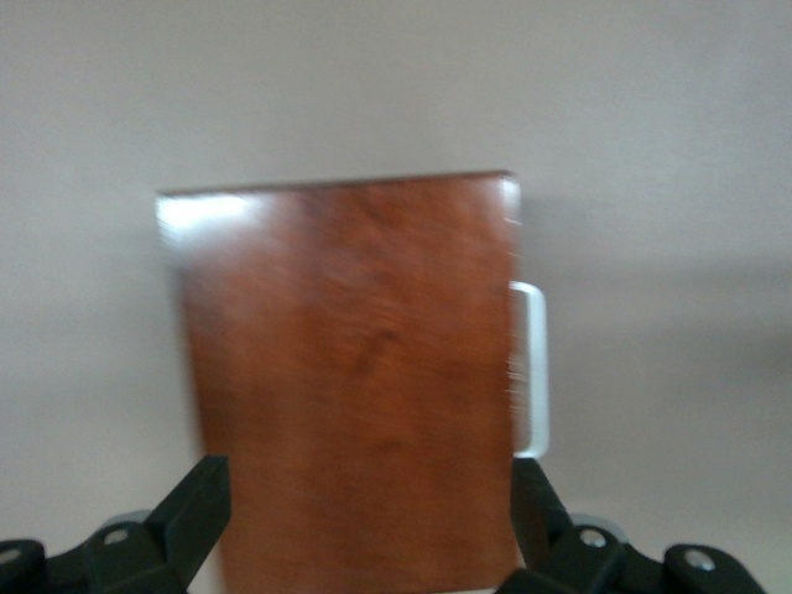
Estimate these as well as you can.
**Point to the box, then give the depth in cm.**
column 353, row 373, 37.2 cm

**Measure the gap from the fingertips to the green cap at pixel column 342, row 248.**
I don't see a green cap.

